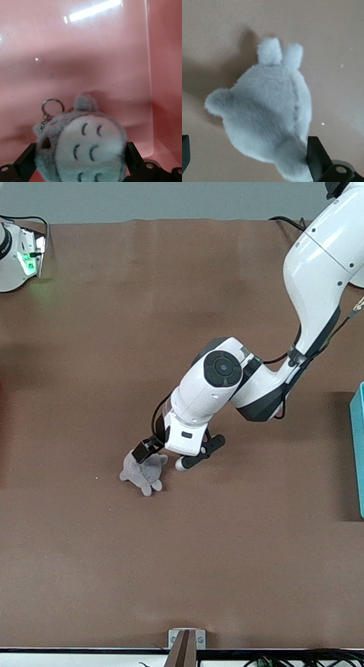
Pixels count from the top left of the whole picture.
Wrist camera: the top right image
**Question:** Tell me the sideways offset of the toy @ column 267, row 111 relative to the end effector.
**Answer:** Right 1.5 centimeters.

